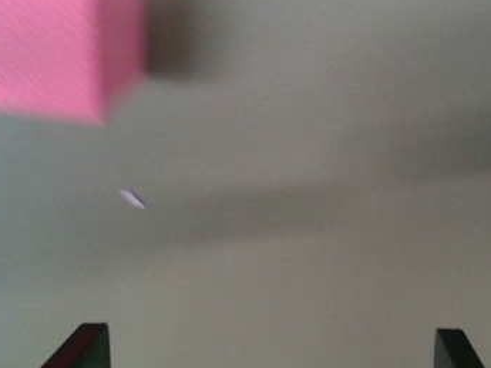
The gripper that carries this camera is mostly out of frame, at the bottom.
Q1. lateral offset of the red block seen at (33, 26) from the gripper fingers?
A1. It comes to 0.089m to the left.

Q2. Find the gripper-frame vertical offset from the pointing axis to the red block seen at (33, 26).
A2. Move the gripper 0.102m up.

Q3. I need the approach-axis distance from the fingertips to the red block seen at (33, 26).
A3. 0.043m more.

